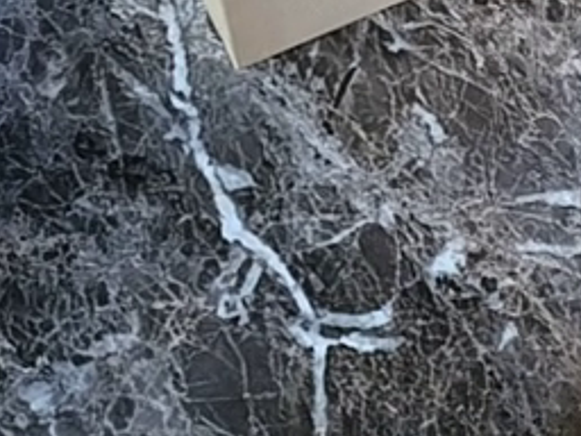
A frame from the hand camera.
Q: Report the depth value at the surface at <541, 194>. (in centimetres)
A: It's roughly 25.1 centimetres from the lens.
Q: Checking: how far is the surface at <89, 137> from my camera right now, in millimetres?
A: It's roughly 263 millimetres from the lens.
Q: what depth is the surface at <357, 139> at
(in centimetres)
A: It's about 25.9 centimetres away.
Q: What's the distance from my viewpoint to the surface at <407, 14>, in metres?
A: 0.271 metres.
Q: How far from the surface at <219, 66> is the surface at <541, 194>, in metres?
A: My estimate is 0.119 metres.
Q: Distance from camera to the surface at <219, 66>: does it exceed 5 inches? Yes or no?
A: yes
